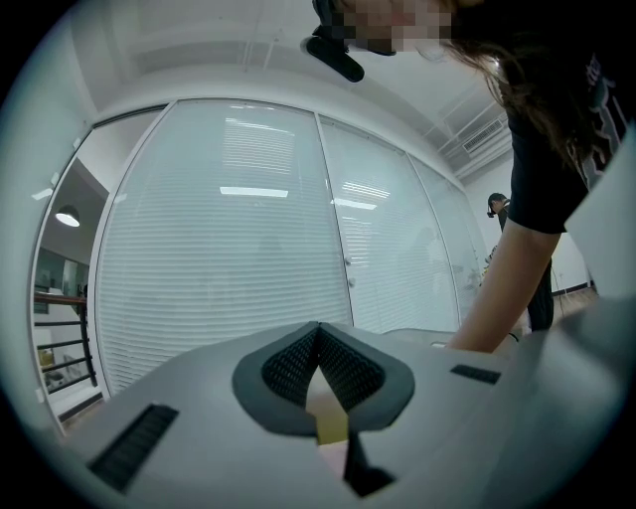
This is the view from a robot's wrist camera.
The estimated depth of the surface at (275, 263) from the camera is 55.2 cm.
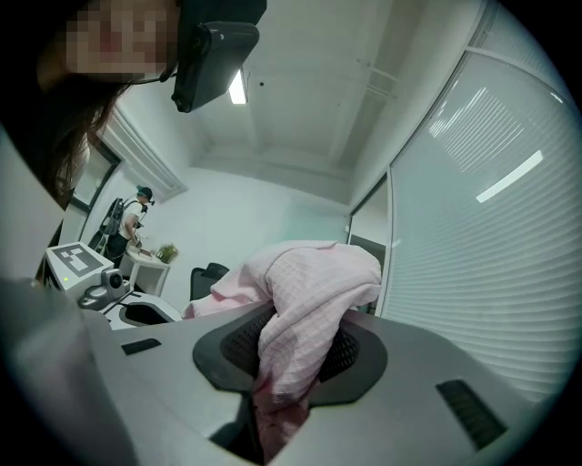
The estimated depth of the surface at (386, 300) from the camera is 63.9 cm.
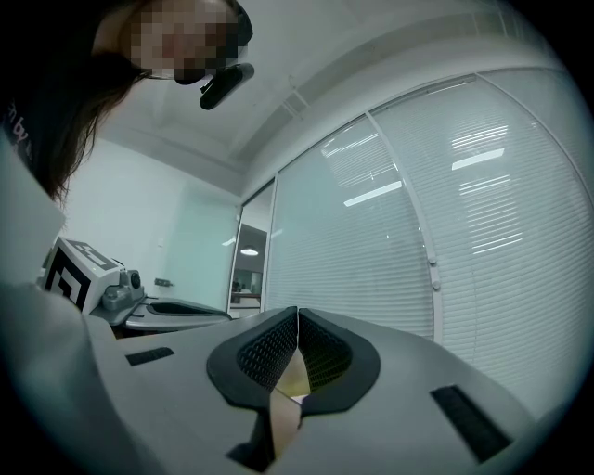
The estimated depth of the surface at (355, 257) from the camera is 67.4 cm.
